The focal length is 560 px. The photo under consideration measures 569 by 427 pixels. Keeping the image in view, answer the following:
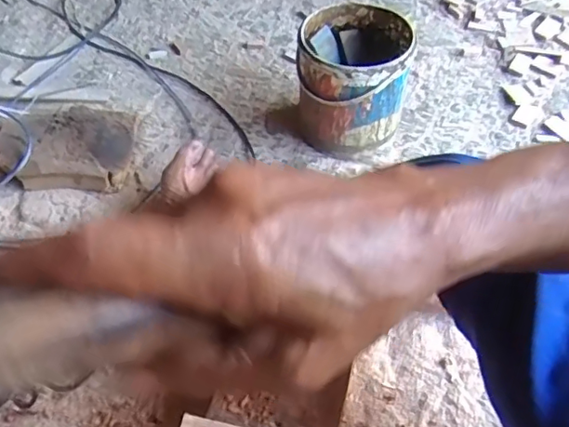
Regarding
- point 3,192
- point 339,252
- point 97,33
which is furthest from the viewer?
point 97,33

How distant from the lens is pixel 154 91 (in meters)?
1.065

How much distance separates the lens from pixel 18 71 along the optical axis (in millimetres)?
1094

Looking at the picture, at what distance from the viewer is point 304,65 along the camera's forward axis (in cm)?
86.7

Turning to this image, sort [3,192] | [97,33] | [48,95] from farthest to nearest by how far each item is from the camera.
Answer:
1. [97,33]
2. [48,95]
3. [3,192]

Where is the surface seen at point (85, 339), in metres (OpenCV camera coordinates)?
(-0.056, 0.035, 0.154)

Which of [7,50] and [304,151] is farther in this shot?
[7,50]

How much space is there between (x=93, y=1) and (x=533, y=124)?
3.105ft

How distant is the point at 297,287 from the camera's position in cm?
17.6

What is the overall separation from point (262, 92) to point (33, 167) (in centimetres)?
43.6

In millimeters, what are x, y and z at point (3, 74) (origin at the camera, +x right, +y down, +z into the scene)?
(-550, -270, 1083)

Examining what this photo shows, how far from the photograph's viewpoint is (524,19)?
1.203 m

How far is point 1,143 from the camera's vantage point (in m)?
0.923

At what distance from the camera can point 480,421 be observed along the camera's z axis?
0.691m

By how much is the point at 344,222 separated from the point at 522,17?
1.204m

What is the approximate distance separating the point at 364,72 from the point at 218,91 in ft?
1.146

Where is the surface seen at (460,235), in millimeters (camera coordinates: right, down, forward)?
(67, 8, 212)

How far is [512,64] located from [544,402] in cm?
82.5

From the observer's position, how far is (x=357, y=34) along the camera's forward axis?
960mm

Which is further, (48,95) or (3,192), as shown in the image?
(48,95)

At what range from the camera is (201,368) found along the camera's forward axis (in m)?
0.193

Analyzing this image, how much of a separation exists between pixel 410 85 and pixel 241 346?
98.4 cm

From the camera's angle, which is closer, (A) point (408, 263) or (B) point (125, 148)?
(A) point (408, 263)
